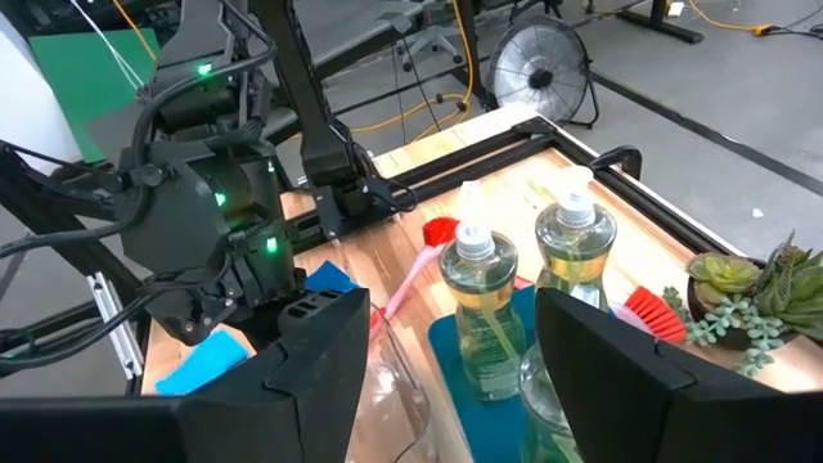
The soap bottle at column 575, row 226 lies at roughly 319 millimetres from the camera.
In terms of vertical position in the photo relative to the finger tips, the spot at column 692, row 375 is further down.
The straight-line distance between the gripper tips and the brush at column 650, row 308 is 411 millimetres.
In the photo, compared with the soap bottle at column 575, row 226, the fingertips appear lower.
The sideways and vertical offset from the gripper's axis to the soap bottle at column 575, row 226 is 109 millimetres to the right and 54 millimetres down.
